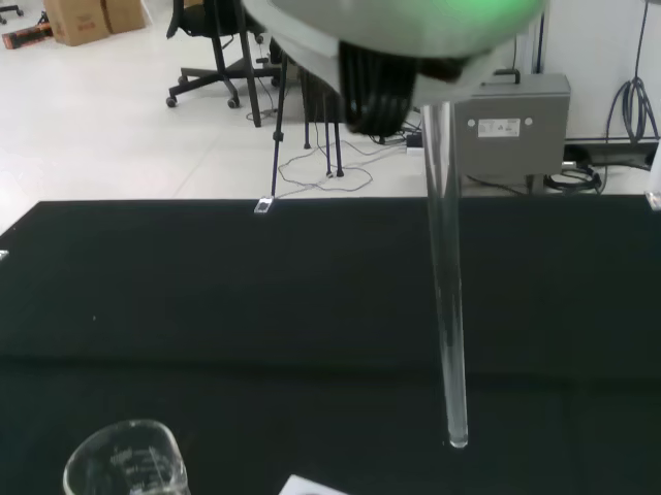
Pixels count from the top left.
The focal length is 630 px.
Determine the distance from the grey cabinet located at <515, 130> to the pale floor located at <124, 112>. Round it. approximately 7 ft
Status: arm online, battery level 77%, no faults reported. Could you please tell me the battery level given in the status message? The battery level is 77%.
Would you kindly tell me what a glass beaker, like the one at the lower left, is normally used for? A beaker is normally used for holding, mixing and heating liquids in a laboratory.
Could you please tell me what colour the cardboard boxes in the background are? The cardboard boxes are brown.
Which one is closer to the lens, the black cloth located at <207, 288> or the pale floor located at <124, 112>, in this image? the black cloth
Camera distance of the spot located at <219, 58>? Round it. approximately 11 ft
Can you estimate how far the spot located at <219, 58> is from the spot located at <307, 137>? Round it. approximately 3 ft
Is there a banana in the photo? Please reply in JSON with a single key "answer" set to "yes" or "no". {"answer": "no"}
